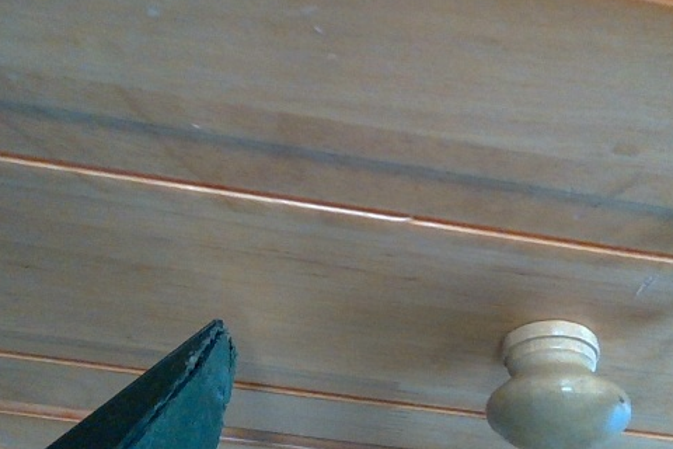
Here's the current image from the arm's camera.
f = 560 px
the drawer at (375, 260) sideways distance from gripper:
1.2 cm left
wrist-cam vertical offset from the tool axis to the drawer at (375, 260):
1.5 cm up
